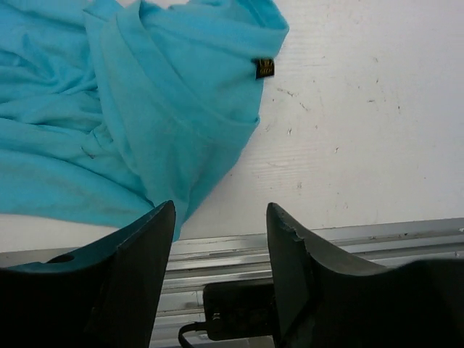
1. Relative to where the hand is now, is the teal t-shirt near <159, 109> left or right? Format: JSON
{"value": "left"}
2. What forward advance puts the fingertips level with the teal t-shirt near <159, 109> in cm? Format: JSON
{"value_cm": 9.3}
